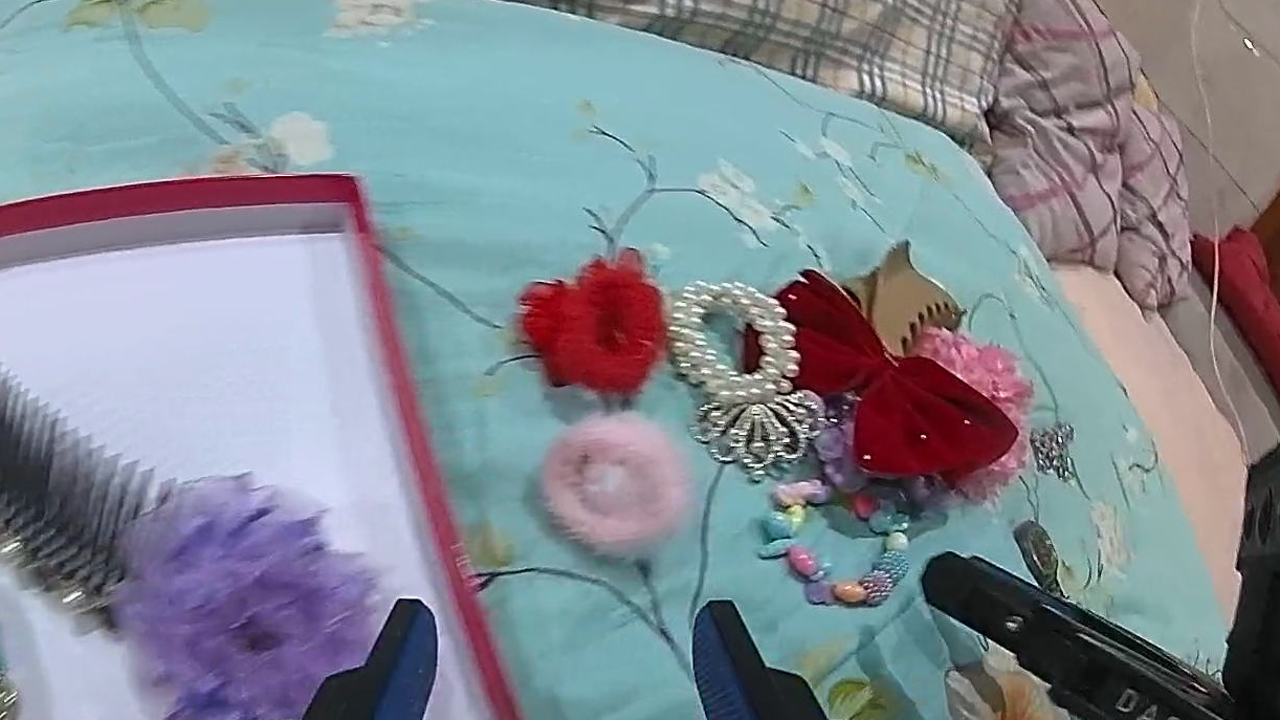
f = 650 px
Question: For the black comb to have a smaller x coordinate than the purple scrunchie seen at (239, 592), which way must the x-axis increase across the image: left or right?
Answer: right

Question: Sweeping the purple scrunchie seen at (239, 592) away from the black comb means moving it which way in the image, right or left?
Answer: right

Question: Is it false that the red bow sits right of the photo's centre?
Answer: no

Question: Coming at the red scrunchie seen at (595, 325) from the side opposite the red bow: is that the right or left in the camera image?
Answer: left

